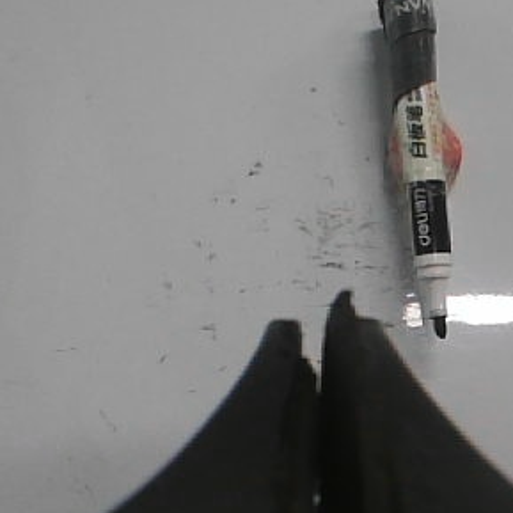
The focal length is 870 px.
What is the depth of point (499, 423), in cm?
33.1
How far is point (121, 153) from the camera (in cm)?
35.7
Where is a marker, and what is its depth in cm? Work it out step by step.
Pixel: (423, 141)
Edge pixels: (391, 162), (460, 157)
Apparent size = sqrt((460 - 391)^2 + (162 - 157)^2) = 69 px
True size: about 2.8 cm
Distance = focal length * true size / apparent size = 870 * 2.8 / 69 = 35.3 cm
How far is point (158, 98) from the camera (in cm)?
36.1
